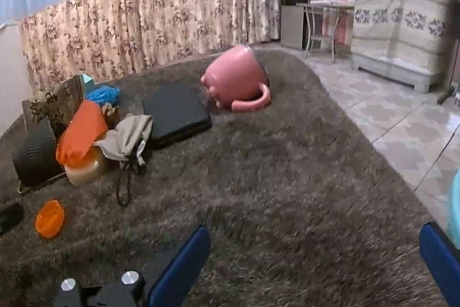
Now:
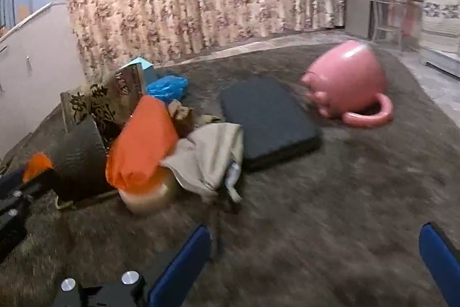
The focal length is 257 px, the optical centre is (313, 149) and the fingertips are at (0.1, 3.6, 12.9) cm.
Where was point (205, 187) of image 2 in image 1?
[120, 155]
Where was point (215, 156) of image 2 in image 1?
[130, 136]
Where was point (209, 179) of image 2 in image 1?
[124, 150]
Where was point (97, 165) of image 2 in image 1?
[49, 153]
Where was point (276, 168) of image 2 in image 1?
[175, 145]
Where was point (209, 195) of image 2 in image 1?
[123, 161]
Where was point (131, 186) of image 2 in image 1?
[73, 163]
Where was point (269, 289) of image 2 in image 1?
[157, 219]
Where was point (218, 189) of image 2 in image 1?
[129, 156]
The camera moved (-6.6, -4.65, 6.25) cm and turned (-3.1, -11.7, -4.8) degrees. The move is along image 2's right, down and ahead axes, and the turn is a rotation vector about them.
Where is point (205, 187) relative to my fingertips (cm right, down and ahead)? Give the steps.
Same point in image 1: (120, 155)
Lens distortion: too large to triangulate
Depth ≈ 17.1 cm
Right of the camera ≈ -7.7 cm
Down from the camera ≈ 2.7 cm
Offset = (right, down, depth) − fingertips = (-7.7, 2.7, 17.1) − (0.1, 3.6, 12.9) = (-7.8, -0.9, 4.2) cm
Is that point where the fingertips would close? no
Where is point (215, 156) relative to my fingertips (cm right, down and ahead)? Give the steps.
Same point in image 1: (130, 136)
Lens distortion: too large to triangulate
Depth ≈ 19.3 cm
Right of the camera ≈ -7.7 cm
Down from the camera ≈ 0.5 cm
Offset = (right, down, depth) − fingertips = (-7.7, 0.5, 19.3) − (0.1, 3.6, 12.9) = (-7.8, -3.1, 6.4) cm
Is that point where the fingertips would close? no
